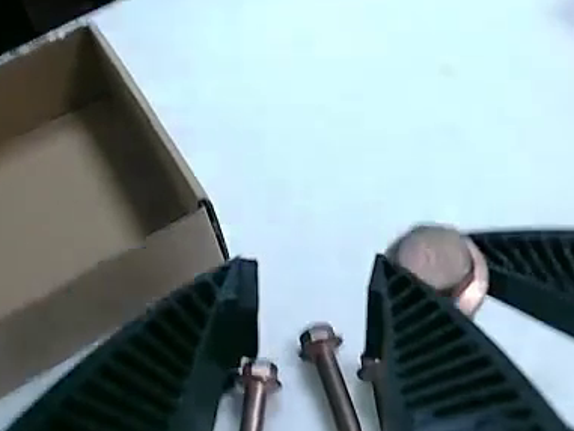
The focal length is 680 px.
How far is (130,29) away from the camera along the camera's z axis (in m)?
0.472

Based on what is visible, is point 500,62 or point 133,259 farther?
point 500,62

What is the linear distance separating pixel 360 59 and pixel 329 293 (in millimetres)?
167

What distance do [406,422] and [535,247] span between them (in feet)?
0.255

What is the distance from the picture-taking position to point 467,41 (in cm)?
41.8

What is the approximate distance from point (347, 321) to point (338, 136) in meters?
0.117

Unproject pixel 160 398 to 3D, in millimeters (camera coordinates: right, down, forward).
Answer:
(-18, 26, 97)

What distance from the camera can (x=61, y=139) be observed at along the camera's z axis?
1.356 feet

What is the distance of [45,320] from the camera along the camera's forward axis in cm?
30.4

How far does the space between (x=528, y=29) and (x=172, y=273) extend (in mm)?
266

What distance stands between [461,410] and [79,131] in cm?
36.6

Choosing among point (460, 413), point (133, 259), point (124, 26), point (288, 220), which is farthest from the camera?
point (124, 26)

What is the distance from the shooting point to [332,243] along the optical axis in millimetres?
346

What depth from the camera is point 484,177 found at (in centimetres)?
35.5

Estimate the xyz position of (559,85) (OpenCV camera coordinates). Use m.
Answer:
(0.157, -0.075, 0.387)

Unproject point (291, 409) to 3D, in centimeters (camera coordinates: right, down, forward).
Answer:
(0.2, 8.3, 29.9)

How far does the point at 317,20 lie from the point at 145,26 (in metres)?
0.122

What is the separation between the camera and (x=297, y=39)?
17.40 inches

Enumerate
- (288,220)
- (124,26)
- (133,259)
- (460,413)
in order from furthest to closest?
(124,26)
(288,220)
(133,259)
(460,413)

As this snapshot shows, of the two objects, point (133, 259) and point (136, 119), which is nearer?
point (133, 259)

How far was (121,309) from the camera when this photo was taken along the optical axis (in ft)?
1.061

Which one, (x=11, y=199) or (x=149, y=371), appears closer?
(x=149, y=371)

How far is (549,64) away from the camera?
0.398 meters
